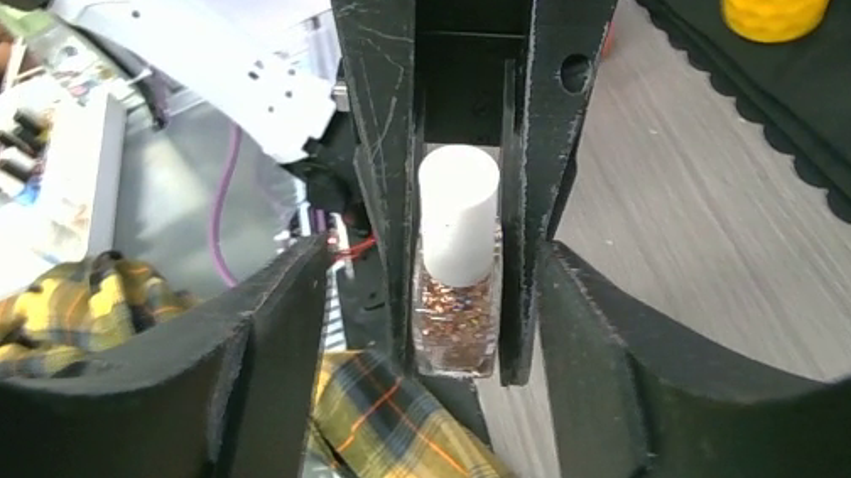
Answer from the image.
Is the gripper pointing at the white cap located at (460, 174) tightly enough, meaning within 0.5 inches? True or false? False.
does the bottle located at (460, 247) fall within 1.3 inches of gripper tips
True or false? True.
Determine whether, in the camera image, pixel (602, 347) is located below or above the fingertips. Below.
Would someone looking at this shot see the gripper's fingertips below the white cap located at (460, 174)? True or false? True.
